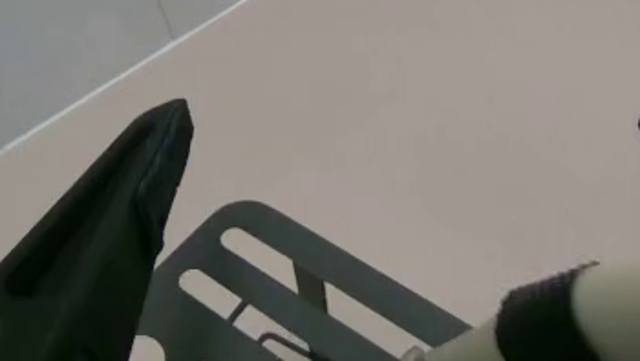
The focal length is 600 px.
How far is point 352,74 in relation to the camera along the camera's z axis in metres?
0.619

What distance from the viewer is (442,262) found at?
1.415 ft

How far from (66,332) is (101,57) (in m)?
0.590

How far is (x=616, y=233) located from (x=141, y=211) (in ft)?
1.332

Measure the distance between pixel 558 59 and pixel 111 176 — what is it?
1.909ft

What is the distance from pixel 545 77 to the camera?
57.7 centimetres

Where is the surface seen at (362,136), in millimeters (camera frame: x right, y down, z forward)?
(39, -40, 544)

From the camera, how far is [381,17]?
69.3cm

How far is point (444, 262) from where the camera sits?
0.431 m

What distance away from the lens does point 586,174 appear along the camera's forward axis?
474 mm

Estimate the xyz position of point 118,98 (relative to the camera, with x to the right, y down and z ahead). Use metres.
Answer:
(-0.206, -0.085, 0.630)

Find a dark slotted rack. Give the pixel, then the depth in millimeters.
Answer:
(253, 296), 173 millimeters

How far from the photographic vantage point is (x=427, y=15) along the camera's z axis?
0.683m

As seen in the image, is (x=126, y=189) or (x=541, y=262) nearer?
(x=126, y=189)

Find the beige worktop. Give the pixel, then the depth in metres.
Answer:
(527, 17), 0.662 metres

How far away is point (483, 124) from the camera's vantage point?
53.6 cm

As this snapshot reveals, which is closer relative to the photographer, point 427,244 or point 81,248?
point 81,248

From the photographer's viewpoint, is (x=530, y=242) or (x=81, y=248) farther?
(x=530, y=242)

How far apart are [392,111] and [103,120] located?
0.936ft
